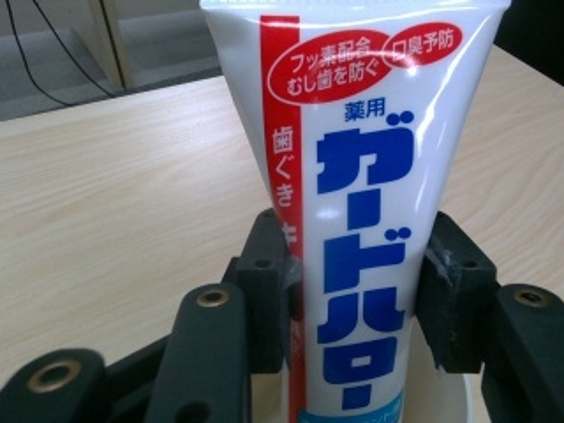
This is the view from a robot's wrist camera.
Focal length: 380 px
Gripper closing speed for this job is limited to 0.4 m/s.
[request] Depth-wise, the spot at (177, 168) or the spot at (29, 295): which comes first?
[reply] spot at (29, 295)
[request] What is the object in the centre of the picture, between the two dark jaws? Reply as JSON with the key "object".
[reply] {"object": "toothpaste tube"}
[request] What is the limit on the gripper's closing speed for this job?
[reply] 0.4 m/s
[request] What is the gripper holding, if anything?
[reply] It is holding a white toothpaste tube with red and blue Japanese print.
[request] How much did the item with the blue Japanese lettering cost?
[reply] The photo doesn't show its price, so I can't tell.
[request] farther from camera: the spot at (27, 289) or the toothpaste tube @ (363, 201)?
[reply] spot at (27, 289)
